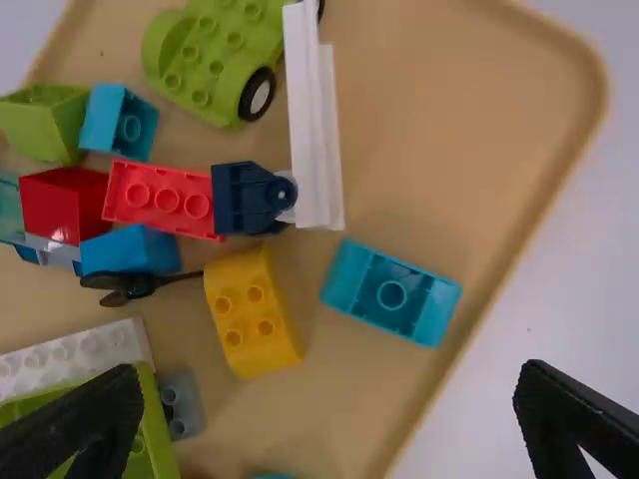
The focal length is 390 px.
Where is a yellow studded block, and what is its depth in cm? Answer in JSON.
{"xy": [261, 344], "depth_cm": 18.1}
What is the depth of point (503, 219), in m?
0.193
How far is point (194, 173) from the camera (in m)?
0.191
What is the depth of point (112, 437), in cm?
8.3
